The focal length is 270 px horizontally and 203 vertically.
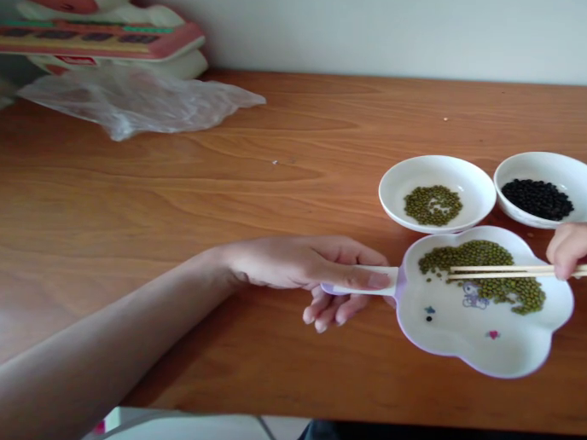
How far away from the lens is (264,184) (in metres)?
0.377

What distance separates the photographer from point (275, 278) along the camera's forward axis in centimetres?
23.0

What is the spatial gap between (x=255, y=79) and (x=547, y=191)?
0.563 meters

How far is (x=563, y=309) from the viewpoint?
0.164m

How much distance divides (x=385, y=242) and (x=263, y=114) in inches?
13.90

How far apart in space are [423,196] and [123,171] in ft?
1.301

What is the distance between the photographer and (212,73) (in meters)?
0.598

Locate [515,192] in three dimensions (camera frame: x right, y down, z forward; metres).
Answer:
(0.239, -0.035, 0.233)

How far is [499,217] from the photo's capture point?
242 mm

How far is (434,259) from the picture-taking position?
24.5 centimetres

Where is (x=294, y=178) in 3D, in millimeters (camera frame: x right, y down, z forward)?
(0, -71, 368)

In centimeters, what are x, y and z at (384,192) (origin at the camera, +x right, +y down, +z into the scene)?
(8.4, -3.3, 25.4)

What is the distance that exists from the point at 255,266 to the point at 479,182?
223 millimetres

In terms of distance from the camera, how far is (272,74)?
1.760 ft

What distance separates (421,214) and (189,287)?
211 mm

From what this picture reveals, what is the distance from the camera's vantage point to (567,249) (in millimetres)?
127

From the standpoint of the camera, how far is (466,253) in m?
0.234

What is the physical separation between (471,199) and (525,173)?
9.1 centimetres
